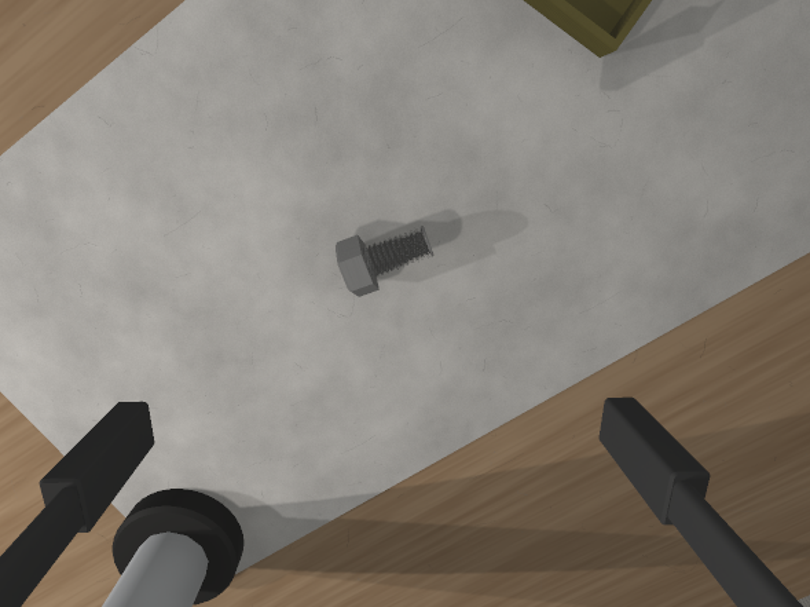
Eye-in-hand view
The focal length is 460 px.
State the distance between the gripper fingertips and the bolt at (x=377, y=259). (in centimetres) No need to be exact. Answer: 16 centimetres
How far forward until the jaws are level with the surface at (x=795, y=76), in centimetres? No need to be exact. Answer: 18 centimetres
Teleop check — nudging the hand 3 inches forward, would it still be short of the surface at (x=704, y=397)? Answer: yes
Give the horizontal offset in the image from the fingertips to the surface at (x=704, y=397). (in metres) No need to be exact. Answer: 0.22 metres right
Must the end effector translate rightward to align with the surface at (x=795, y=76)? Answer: yes
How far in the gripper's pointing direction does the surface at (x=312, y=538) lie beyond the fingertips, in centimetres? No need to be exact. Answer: 18 centimetres
